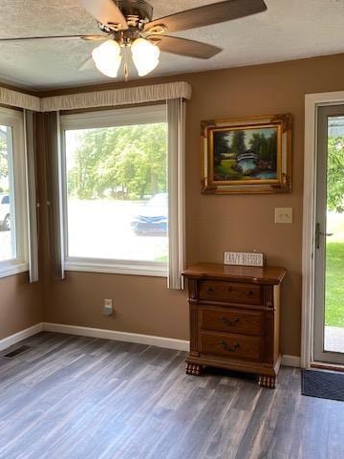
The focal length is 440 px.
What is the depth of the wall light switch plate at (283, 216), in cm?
340.6
